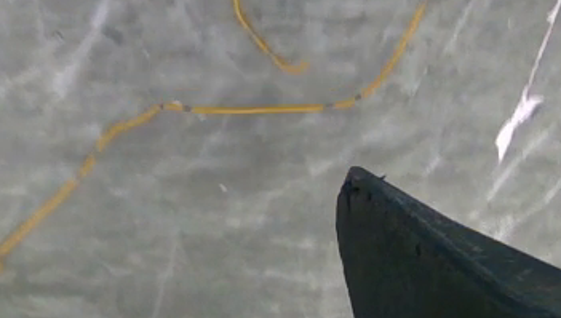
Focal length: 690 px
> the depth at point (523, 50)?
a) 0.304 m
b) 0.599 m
a
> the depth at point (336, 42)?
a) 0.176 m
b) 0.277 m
b
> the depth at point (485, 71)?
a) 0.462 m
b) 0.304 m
b
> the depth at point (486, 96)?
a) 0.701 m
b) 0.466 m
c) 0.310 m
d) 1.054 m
c
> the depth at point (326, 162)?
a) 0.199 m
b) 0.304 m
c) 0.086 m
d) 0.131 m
b
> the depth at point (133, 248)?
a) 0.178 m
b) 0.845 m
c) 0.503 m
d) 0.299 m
d
